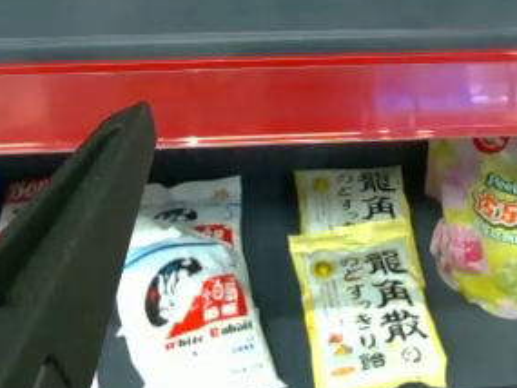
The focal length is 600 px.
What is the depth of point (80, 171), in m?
0.107
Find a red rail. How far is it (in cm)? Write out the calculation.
Pixel: (307, 98)
Endpoints: (339, 57), (342, 139)
Span in pixels = √((342 - 339)² + (139 - 57)²) = 82 px
Real span ≈ 3.6 cm
Depth = focal length × real span / span in pixels = 600 × 3.6 / 82 = 26.3 cm
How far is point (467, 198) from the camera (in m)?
0.557
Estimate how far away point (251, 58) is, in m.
0.253
